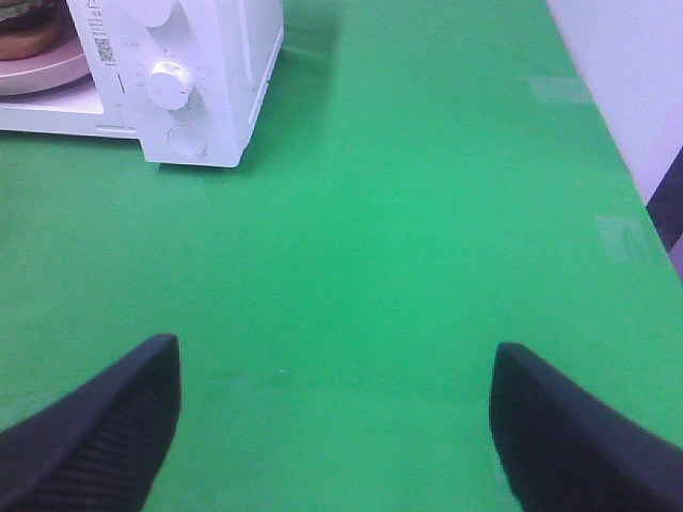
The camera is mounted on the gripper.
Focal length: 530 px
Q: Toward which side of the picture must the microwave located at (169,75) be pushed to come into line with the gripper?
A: right
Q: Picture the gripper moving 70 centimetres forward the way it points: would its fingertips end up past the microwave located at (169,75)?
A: yes
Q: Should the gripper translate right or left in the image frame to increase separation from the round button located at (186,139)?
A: right
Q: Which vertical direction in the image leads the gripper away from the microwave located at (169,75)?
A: down
